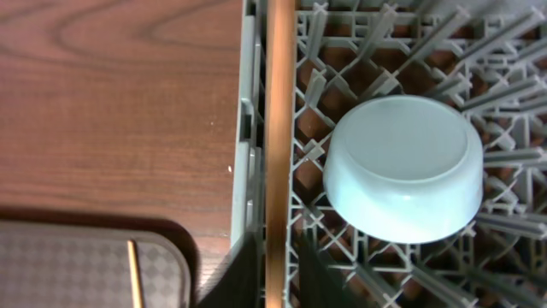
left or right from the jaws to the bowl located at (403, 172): right
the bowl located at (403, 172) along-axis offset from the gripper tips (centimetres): 8.4
